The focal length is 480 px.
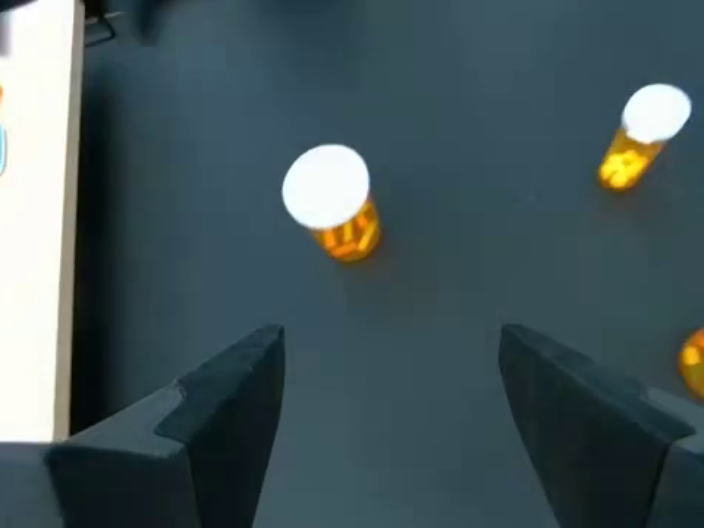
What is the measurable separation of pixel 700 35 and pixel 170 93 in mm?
376

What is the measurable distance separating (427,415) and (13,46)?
417 mm

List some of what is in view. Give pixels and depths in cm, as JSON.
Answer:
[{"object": "mid-mat bottle", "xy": [332, 198], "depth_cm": 24.5}]

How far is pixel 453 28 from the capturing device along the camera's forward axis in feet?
1.126

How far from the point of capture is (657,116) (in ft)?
0.746

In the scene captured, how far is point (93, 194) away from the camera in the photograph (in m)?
0.364

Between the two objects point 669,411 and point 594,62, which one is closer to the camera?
point 669,411

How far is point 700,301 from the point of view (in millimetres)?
253

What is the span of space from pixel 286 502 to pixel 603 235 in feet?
0.774

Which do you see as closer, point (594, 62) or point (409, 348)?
point (409, 348)

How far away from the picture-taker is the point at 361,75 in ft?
1.139

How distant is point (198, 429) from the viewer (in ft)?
0.201

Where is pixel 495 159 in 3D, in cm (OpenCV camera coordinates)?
(9.1, -6.7, 30.4)

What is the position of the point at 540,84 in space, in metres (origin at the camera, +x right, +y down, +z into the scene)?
(0.124, -0.119, 0.314)

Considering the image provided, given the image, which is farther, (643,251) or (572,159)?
(572,159)

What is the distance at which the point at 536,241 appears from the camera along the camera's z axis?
0.924ft

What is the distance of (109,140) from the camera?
379 millimetres

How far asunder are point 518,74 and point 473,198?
0.316 feet
